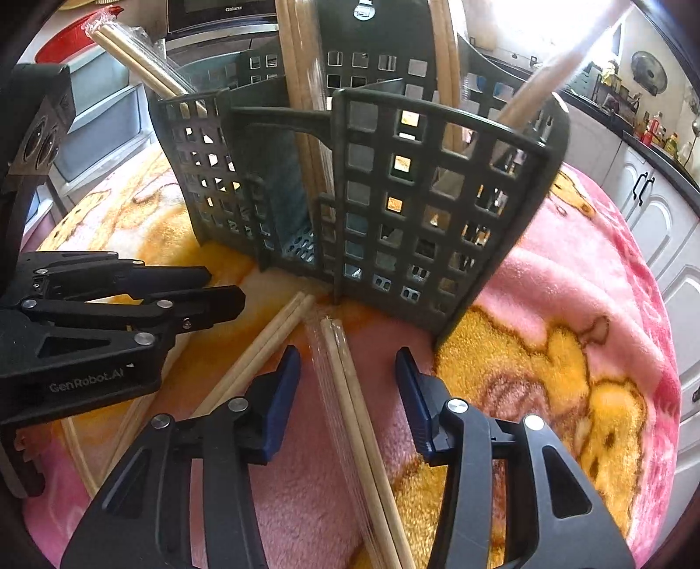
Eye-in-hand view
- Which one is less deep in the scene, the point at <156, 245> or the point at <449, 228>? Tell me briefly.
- The point at <449, 228>, I think.
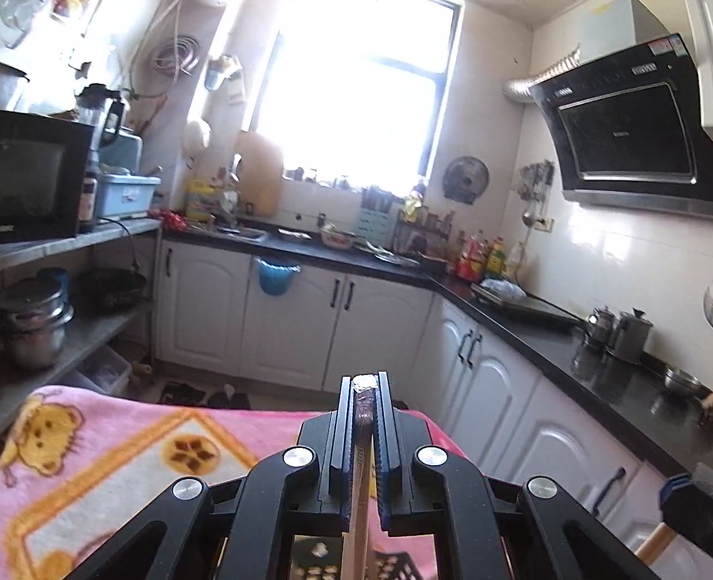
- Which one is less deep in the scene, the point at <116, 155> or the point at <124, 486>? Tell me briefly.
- The point at <124, 486>, I think.
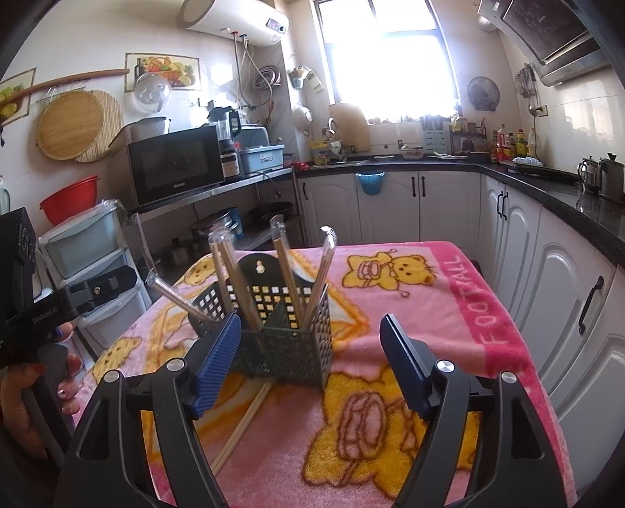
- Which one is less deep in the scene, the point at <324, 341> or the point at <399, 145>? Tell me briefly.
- The point at <324, 341>, I think.
